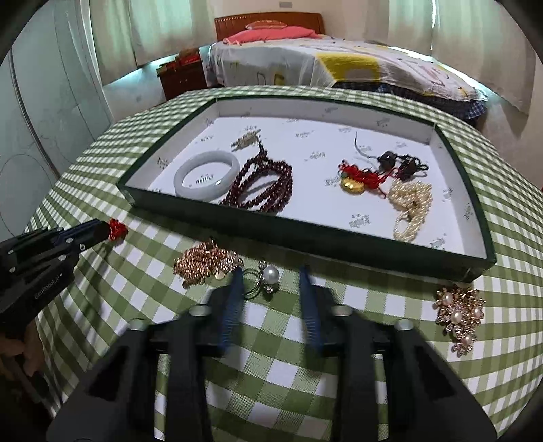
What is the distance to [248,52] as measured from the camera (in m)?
0.79

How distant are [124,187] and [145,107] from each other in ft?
8.34

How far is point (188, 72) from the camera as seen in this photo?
1554 mm

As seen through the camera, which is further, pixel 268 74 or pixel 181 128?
pixel 268 74

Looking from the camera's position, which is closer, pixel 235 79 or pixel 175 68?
pixel 235 79

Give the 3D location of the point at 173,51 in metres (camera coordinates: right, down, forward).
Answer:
(-1.040, -1.780, 1.501)

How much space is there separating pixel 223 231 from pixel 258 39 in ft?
6.85

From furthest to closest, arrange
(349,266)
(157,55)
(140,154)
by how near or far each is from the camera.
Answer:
(157,55) > (140,154) > (349,266)

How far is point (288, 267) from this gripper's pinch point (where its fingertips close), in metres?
0.01

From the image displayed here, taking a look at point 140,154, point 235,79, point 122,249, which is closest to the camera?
point 122,249

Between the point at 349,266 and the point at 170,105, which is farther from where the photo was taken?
the point at 170,105

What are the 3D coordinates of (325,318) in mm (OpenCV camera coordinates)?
(21, 40, 75)

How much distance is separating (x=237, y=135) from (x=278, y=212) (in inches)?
5.73

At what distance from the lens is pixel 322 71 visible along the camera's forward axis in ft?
1.39

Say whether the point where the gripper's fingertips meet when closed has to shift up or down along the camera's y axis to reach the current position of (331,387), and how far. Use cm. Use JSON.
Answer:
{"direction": "down", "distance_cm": 5.7}

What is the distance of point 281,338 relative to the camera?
10.8cm

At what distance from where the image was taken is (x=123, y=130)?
38.2cm

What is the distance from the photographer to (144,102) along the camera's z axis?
183.1cm

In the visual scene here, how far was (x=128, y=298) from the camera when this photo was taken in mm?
127

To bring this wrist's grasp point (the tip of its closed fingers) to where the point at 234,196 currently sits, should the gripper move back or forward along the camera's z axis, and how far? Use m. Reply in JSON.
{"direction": "forward", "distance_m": 0.043}

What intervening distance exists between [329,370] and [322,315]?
0.05 m

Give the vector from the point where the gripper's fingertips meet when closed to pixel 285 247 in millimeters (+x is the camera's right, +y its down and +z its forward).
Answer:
(8, -17, 16)

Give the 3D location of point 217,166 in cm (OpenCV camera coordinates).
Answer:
(-5.9, -5.7, 21.4)

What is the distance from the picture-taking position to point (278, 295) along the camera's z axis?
12.5 cm

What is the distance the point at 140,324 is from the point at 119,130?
1.760ft

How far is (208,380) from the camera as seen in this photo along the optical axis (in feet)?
0.30

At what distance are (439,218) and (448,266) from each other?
0.07 metres
